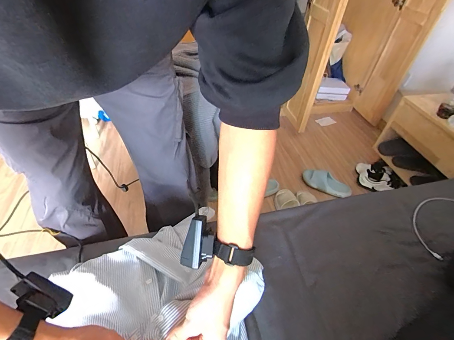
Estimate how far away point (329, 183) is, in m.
1.312
